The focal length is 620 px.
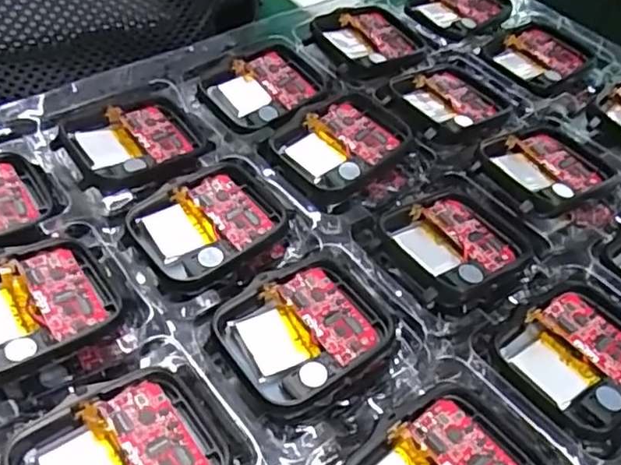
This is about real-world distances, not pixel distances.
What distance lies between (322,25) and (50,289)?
157mm

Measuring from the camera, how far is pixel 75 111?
0.222 metres

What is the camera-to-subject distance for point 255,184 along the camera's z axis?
0.681 ft

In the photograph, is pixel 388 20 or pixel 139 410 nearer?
pixel 139 410

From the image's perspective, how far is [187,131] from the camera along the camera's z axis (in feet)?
0.757

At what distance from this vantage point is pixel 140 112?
0.229 metres

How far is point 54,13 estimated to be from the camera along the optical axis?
287 millimetres

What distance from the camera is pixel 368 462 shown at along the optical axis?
5.65 inches

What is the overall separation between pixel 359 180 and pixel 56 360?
0.351 feet

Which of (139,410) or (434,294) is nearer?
(139,410)

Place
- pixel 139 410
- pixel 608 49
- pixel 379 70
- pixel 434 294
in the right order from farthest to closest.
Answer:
pixel 608 49 → pixel 379 70 → pixel 434 294 → pixel 139 410

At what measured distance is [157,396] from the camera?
154 mm

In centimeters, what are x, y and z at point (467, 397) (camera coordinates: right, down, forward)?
(4.0, 4.2, 15.7)

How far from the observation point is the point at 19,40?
286 mm

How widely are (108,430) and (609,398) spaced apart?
0.408 feet

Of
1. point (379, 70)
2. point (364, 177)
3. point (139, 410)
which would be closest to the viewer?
point (139, 410)

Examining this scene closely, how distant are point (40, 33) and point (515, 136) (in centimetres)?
21.5

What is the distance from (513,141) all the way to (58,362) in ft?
0.546

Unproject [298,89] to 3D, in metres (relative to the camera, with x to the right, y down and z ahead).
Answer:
(-0.005, -0.056, 0.245)

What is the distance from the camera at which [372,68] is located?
0.248m

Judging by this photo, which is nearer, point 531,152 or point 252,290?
point 252,290

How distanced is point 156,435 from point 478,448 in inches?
3.03

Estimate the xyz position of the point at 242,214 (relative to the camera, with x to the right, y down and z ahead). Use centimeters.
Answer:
(-2.1, -0.6, 19.8)
